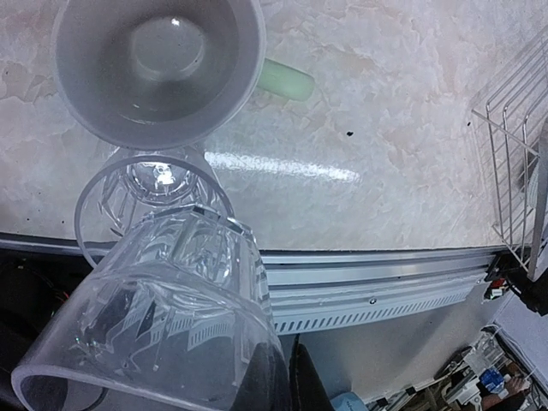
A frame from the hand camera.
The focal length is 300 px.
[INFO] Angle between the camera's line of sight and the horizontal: 56°
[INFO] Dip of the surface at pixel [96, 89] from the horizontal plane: 86°
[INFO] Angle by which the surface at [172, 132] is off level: 84°
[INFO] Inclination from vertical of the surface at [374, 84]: 90°
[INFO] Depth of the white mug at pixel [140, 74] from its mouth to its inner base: 101 millimetres
